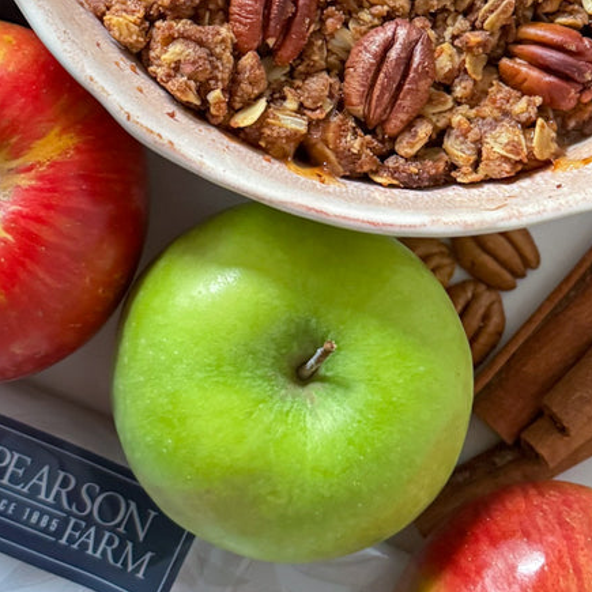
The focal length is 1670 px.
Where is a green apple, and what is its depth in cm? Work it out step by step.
Position in the image: (290, 384)
Opposite edges: (129, 309), (453, 464)
Apparent size = √((453 - 129)² + (464 - 309)²) = 359 px
Physical size ≈ 7.1 cm
Depth = focal length × physical size / apparent size = 1670 × 7.1 / 359 = 33.0 cm
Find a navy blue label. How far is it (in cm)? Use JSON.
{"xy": [59, 511], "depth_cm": 36.9}
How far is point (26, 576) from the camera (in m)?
0.365
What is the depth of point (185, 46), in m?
0.318
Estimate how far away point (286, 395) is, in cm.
33.0
